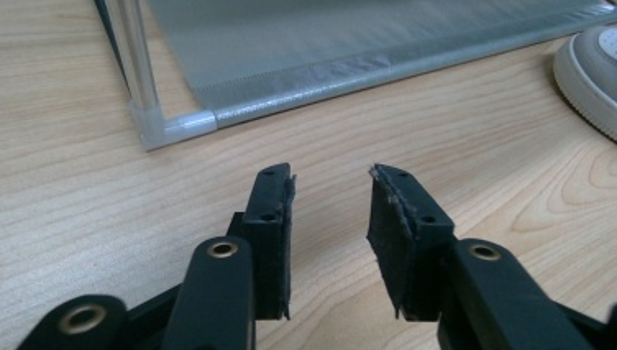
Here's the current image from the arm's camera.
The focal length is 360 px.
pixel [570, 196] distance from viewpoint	21 cm.
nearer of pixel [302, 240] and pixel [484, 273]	Pixel [484, 273].
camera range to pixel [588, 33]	27 cm.
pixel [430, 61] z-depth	24 cm.
